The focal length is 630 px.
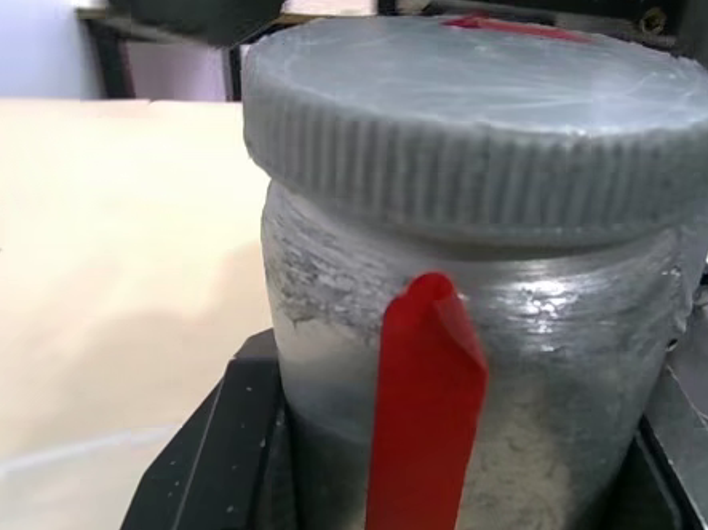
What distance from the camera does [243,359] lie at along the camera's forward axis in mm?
75

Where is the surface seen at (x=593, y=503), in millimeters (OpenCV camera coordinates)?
(26, 26, 65)

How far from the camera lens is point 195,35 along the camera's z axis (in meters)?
0.085

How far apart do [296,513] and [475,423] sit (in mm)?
29

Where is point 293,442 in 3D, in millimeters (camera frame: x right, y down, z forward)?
(-7, 20, 70)

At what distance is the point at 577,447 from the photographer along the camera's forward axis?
0.195 feet

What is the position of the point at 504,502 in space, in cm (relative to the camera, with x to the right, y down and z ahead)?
(1.5, 2.4, 6.1)

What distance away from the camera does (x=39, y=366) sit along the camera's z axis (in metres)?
0.304

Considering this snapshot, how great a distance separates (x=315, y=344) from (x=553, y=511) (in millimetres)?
30

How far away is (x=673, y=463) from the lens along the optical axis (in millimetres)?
60

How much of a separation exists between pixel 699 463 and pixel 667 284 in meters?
0.018

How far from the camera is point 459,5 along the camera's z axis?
0.416 feet

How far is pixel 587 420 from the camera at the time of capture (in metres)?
0.058

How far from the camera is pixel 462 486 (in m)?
0.059

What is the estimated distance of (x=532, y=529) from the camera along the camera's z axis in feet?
0.208

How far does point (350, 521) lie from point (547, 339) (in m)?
0.031

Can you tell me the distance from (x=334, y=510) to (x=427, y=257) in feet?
0.106
